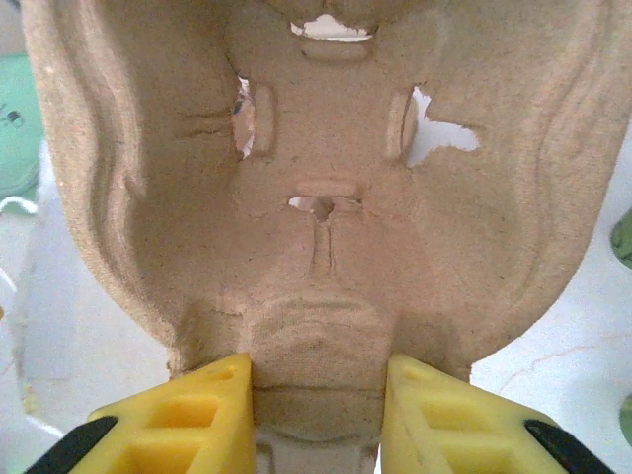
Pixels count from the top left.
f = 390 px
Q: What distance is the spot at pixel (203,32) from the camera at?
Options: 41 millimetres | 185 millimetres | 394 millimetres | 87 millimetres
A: 87 millimetres
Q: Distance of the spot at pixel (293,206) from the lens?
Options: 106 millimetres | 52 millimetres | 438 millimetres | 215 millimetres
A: 106 millimetres
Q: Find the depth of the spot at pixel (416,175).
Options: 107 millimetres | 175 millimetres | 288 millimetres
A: 107 millimetres
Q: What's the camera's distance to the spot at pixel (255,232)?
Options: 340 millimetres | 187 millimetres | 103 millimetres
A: 103 millimetres
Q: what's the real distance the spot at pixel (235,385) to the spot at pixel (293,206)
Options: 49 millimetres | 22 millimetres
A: 49 millimetres
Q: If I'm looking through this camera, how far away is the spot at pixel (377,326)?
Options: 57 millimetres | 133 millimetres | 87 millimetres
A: 87 millimetres
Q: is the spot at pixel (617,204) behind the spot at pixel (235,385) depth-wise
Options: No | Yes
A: Yes
